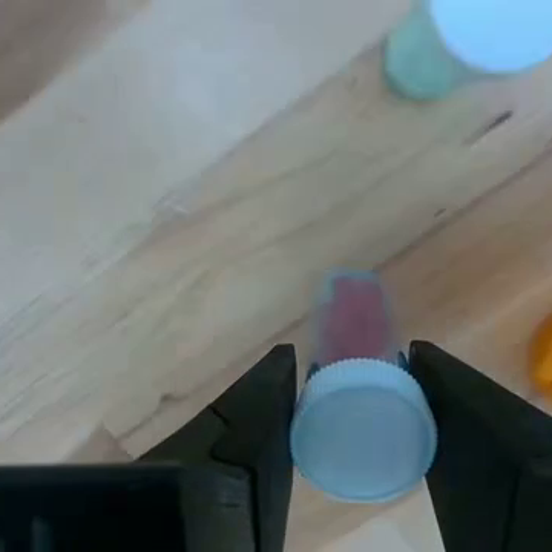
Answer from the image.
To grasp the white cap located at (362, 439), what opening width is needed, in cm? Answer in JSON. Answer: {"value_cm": 2.3}
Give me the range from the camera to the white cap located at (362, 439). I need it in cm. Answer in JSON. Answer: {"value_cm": 8.1}
